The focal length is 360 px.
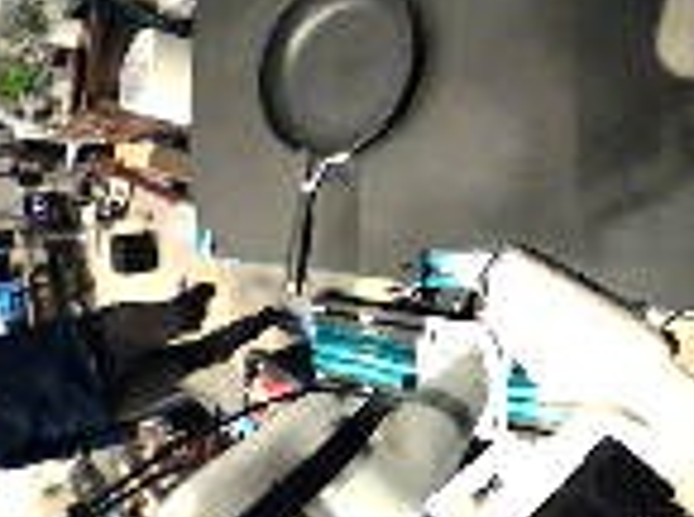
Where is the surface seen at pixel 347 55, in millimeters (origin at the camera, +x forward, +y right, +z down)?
(476, -5, -293)

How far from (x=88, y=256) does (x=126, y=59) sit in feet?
13.328

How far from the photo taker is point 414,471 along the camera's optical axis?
311mm

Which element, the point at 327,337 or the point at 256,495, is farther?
the point at 327,337

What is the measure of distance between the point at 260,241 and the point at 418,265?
0.305 metres

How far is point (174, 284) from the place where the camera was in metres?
2.701

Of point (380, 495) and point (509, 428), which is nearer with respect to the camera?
point (380, 495)

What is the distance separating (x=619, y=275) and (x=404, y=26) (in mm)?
378

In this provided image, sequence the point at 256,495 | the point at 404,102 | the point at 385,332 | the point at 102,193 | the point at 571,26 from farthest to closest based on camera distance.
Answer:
1. the point at 102,193
2. the point at 385,332
3. the point at 404,102
4. the point at 571,26
5. the point at 256,495

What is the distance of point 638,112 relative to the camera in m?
0.280

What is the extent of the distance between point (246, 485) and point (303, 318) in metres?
1.479

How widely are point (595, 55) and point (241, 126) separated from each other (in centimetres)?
57.6

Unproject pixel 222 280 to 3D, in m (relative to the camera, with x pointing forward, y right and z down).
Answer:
(2.283, -0.795, 0.145)

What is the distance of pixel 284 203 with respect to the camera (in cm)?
59.5

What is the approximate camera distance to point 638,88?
27.5 centimetres

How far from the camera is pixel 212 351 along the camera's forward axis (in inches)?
59.56

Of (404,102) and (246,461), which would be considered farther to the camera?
(404,102)

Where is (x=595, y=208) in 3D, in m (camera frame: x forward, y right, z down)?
(0.324, 0.260, -0.049)

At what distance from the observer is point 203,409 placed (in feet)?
8.229

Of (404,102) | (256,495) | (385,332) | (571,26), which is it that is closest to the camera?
(256,495)

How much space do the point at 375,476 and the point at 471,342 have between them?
0.884 ft

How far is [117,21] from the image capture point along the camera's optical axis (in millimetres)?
1121

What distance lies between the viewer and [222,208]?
697 millimetres
